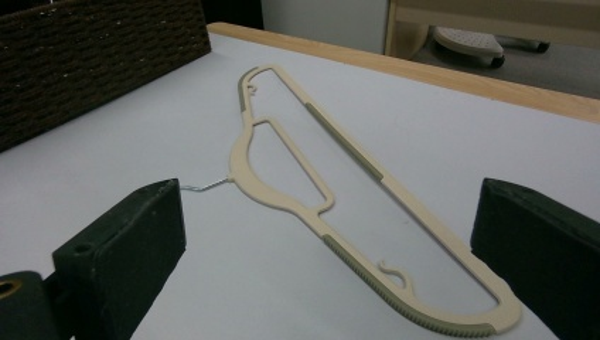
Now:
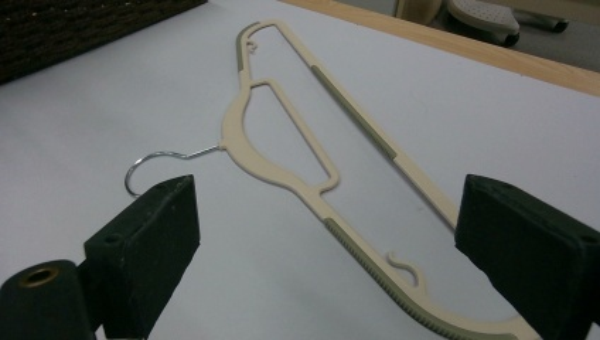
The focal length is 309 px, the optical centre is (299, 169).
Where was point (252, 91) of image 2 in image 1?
[254, 128]
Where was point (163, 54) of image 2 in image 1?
[174, 101]
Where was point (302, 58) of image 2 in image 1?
[297, 97]
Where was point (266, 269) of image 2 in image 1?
[274, 282]
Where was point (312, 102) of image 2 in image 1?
[307, 135]
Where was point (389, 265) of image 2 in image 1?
[381, 272]
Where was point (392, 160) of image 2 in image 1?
[380, 181]
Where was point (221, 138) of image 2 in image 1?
[229, 171]
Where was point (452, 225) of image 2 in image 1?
[434, 235]
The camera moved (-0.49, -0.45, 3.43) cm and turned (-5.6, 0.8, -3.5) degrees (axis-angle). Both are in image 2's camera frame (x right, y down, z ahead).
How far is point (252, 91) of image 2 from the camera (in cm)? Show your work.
Match in image 1: (254, 128)
Lens distortion: small
With the camera's turn undone = (254, 128) rotated by (5.6, -0.8, 3.5) degrees = (252, 94)
Shift in y = 94 - 91 = 3 px, too small to triangulate
Estimated depth ~ 30.9 cm
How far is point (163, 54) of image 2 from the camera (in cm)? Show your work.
Match in image 1: (174, 101)
Lens distortion: small
With the camera's turn undone = (174, 101) rotated by (5.6, -0.8, 3.5) degrees = (171, 60)
Shift in x = 171 - 163 = 8 px, too small to triangulate
Estimated depth ~ 36.4 cm
